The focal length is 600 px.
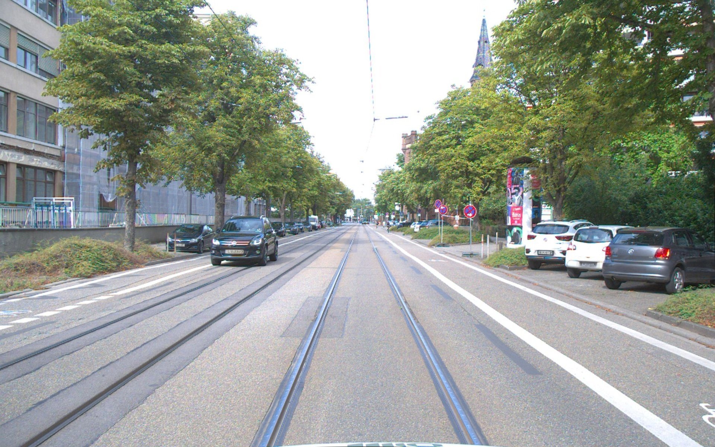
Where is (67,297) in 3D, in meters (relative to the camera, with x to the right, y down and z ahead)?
(-6.08, 1.51, 12.33)

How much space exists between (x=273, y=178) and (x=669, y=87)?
42040 mm

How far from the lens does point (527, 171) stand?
27.5 meters

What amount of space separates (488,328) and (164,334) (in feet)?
15.0

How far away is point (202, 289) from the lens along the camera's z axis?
1320 centimetres

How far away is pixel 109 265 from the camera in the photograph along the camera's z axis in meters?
18.4

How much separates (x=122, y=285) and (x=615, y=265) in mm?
11776

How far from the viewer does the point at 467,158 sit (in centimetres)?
4366

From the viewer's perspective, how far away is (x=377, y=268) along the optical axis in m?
19.7

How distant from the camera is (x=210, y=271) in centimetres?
1792

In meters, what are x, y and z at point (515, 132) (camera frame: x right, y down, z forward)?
(5.86, -3.19, 23.12)

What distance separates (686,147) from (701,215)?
238 inches

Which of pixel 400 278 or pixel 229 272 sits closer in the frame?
pixel 400 278

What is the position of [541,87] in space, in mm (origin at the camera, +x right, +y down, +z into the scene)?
(7591, -5375, 25592)

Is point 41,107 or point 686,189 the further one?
point 41,107

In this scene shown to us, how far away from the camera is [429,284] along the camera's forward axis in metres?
15.3

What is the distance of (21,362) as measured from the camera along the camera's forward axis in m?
6.42

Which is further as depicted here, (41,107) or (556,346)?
(41,107)

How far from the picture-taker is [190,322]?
8.95 metres

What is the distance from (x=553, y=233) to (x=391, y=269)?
5.45 meters

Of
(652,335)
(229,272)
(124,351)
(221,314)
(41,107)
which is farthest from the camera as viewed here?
(41,107)

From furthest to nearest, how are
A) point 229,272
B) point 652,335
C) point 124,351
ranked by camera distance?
point 229,272 > point 652,335 > point 124,351

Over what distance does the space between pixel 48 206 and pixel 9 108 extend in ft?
20.5
